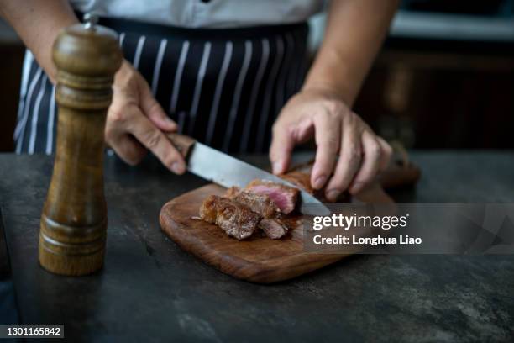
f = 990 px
Q: I'm curious how long the wooden pepper mill at (80, 150) is. [centimeters] Answer in a sentence.
A: The real-world length of the wooden pepper mill at (80, 150) comes to approximately 22 cm.
Q: Compute the norm of the vector from the steak slice with pink center at (276, 193) to the striped apron at (191, 81). [centimeters] Answer in a sentence.
A: The segment joining the steak slice with pink center at (276, 193) and the striped apron at (191, 81) has a length of 25 cm.
